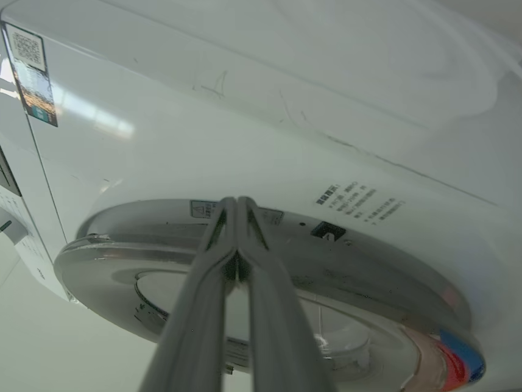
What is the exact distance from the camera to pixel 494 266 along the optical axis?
232 mm

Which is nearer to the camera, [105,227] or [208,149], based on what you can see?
[208,149]

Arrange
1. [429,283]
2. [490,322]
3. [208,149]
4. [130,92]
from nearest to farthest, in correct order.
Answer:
1. [130,92]
2. [208,149]
3. [429,283]
4. [490,322]

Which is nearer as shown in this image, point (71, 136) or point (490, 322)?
point (71, 136)

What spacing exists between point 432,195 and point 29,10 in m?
0.237

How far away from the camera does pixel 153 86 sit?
14.9 cm

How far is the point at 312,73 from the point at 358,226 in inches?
4.14

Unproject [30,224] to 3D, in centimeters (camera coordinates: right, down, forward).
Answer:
(-26.6, 3.3, 32.1)

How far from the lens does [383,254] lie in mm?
232

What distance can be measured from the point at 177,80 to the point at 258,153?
0.060m

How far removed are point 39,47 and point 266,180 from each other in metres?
0.145

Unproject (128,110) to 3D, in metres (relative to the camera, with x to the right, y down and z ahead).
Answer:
(-0.076, -0.049, 0.164)

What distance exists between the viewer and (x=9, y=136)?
20.2 cm

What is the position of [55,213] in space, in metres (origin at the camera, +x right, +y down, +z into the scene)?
(-0.203, 0.018, 0.278)

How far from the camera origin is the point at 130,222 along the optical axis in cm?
24.7

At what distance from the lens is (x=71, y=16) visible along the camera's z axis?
139mm

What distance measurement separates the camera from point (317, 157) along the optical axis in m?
0.172

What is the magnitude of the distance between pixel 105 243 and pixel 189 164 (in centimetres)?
10.0

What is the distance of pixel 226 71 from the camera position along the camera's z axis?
158mm

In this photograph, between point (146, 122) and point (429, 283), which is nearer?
point (146, 122)

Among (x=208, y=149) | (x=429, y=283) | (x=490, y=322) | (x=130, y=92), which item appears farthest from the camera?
(x=490, y=322)

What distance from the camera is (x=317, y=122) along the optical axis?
0.166 meters

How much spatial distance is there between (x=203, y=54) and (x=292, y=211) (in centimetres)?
11.5
